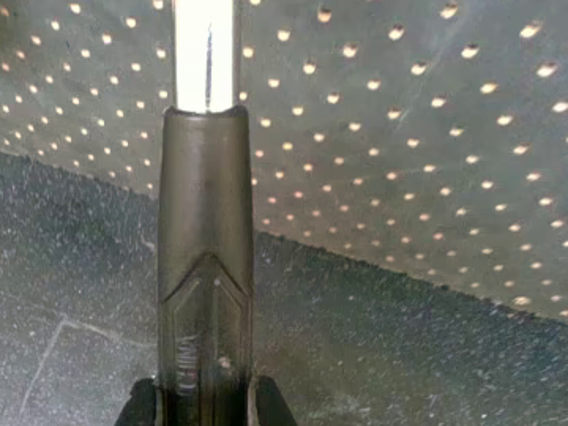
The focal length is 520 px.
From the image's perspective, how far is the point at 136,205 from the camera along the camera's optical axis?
33.3 cm

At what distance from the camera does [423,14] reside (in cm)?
18.4

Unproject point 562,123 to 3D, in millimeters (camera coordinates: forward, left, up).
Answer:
(210, -101, 33)

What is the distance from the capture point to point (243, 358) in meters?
0.09

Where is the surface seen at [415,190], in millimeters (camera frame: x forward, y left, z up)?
(263, -62, 11)

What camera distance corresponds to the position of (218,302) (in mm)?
81

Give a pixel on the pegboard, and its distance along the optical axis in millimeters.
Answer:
[458,130], 226 millimeters

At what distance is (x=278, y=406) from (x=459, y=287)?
0.27 metres

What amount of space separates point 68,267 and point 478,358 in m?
0.25

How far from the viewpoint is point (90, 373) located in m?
0.29

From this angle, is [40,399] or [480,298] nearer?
[40,399]

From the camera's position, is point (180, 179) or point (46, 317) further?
point (46, 317)

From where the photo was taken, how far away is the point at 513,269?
300mm

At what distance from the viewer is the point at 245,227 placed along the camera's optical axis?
82 millimetres

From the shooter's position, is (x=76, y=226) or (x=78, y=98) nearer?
(x=78, y=98)

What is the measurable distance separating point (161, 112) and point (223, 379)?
0.20 m

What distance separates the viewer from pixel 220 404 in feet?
0.28

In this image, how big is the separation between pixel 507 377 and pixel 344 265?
0.11 m
